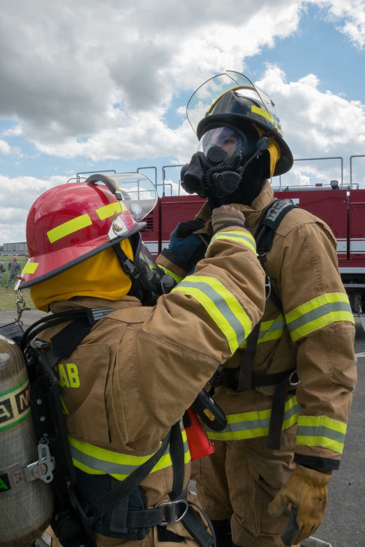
Prompt: Would you mind estimating how wide the scba face mask seen at column 221, row 161 is?
a) 0.2 ft
b) 0.3 ft
c) 0.5 ft
Response: c

Prompt: How much distance separates the camera from the shoulder strap seen at column 261, row 248?
a) 4.0 ft
b) 2.1 ft
Response: a

Prompt: Which is the bigger of the two objects in reality, the scba face mask seen at column 221, row 161 or the red fire helmet seen at column 83, row 222?
a) the scba face mask
b) the red fire helmet
Response: b

Prompt: How far into the scene is the red fire helmet seen at column 83, row 222, counting from the camera?
a) 2.0 ft
b) 3.3 ft
c) 1.2 ft
Response: b

Prompt: Estimate depth: the scba face mask seen at column 221, row 161.
a) 2.5 ft
b) 4.3 ft
c) 1.4 ft
Response: b

